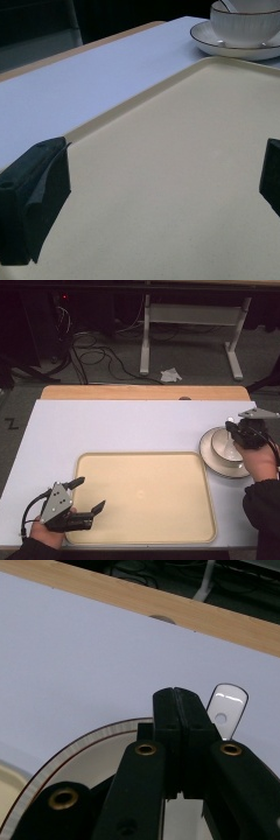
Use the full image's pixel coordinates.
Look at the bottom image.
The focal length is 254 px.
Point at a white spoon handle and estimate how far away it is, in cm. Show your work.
Location: (227, 709)
Edge pixels: (208, 703), (241, 716)
Size in the image = √((241 − 208)² + (716 − 703)²) = 35 px
Actual size ≈ 1.8 cm
Depth = focal length × actual size / size in the image = 254 × 1.8 / 35 = 13.1 cm
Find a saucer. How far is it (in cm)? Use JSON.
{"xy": [79, 749], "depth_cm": 12.8}
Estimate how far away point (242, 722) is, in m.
0.23
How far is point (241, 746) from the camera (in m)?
0.07
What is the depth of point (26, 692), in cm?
23.5
